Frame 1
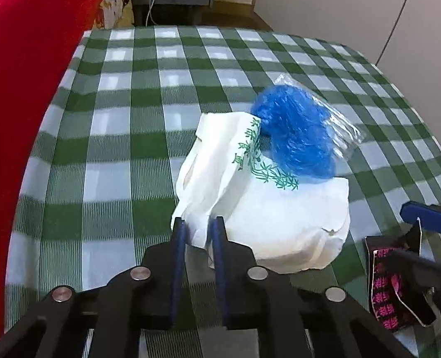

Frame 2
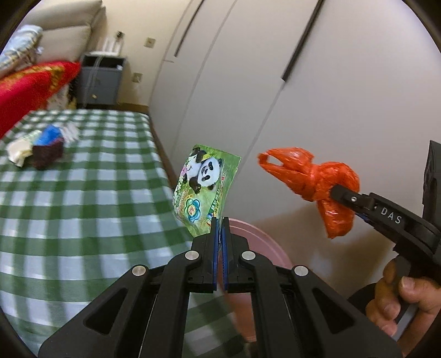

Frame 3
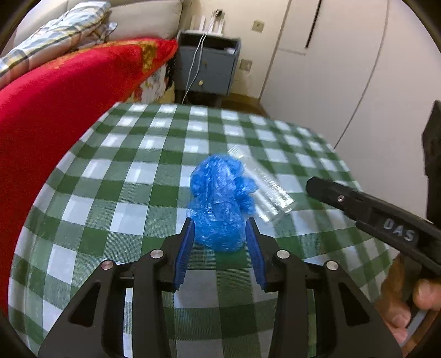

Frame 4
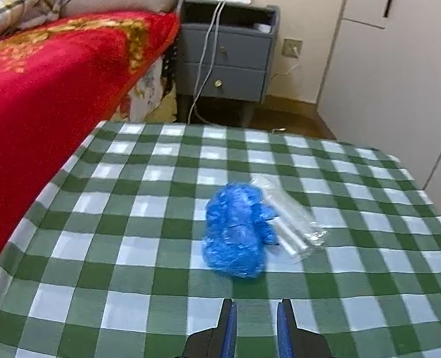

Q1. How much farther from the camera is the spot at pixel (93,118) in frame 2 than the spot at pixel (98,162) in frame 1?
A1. 219mm.

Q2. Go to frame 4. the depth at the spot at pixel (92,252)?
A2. 230mm.

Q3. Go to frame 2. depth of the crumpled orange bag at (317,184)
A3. 171mm.

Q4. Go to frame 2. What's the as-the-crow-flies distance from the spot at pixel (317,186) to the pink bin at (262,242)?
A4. 217mm.

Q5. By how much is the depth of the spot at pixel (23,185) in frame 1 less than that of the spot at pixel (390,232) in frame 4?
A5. 160mm.

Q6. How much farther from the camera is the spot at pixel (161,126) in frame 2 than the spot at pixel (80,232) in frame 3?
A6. 889mm.

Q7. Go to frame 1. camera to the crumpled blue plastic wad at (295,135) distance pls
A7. 167mm.

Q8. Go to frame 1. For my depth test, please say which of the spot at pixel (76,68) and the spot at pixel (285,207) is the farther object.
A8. The spot at pixel (76,68).

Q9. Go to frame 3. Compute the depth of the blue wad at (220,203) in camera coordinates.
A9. 124mm.

